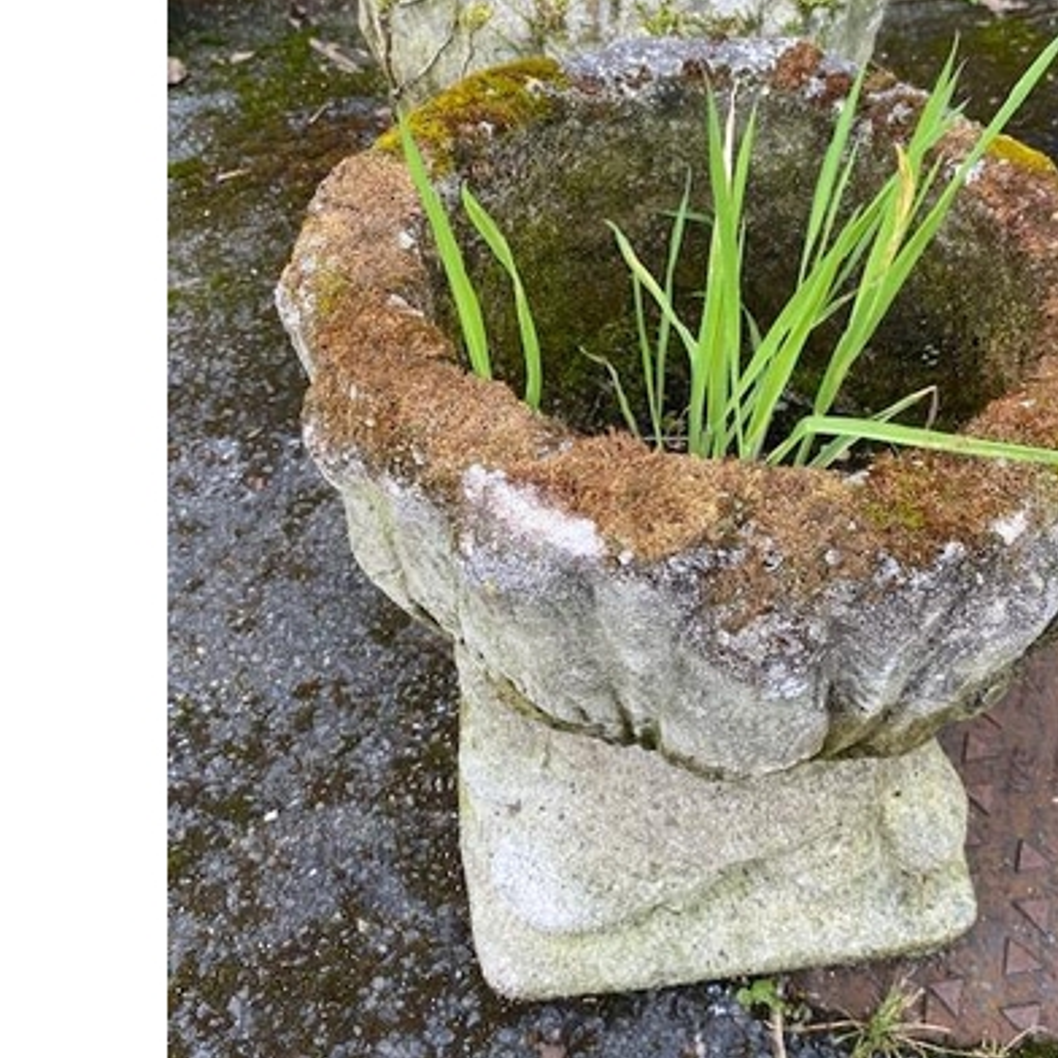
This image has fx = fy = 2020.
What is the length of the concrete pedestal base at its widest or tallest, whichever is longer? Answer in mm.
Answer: 291 mm
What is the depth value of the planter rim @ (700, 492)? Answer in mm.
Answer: 903 mm
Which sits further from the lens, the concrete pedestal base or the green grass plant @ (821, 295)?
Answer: The concrete pedestal base
